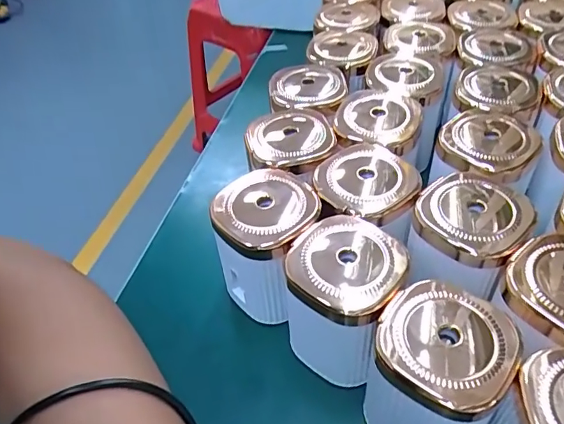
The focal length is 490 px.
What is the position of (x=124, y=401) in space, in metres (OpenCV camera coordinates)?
(-0.067, 0.080, 0.206)

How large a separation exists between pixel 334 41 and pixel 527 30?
0.157 metres

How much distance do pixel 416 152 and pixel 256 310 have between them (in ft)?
0.507

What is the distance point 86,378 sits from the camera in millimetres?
209

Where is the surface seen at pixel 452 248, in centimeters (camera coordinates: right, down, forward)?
(8.8, 1.9, 25.1)

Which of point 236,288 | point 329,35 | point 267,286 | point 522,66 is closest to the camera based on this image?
point 267,286

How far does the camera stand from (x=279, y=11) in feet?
2.680

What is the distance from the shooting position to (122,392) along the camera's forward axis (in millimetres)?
210

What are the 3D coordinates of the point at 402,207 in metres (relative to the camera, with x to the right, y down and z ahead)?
(0.064, -0.002, 0.260)

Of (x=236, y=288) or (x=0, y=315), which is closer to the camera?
(x=0, y=315)

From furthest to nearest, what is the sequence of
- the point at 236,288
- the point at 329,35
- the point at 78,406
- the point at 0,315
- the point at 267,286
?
the point at 329,35, the point at 236,288, the point at 267,286, the point at 0,315, the point at 78,406

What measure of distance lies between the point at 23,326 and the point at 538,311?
0.236 meters

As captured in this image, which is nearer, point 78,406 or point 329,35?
point 78,406

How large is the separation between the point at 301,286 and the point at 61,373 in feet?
0.366

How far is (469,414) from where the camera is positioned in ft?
0.609

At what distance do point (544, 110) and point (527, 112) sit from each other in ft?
0.053

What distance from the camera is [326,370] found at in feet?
0.874

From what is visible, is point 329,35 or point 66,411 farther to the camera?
point 329,35

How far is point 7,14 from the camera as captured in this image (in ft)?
6.384

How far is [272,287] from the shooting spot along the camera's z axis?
0.878 ft

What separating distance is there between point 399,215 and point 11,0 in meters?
2.150

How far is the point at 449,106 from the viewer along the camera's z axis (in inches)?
13.29

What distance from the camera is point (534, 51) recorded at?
0.356 m
